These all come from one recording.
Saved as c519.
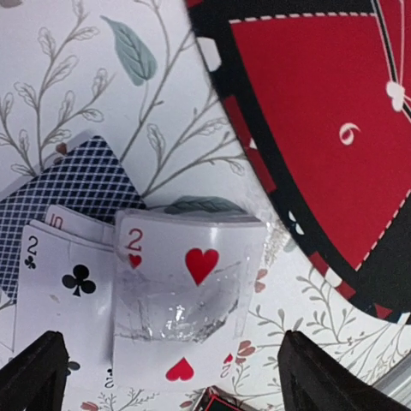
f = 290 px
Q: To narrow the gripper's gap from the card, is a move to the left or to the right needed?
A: Left.
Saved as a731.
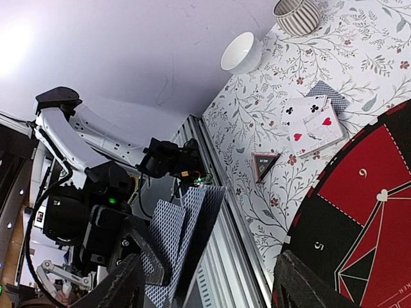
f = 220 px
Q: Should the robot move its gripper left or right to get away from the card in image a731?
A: Left.
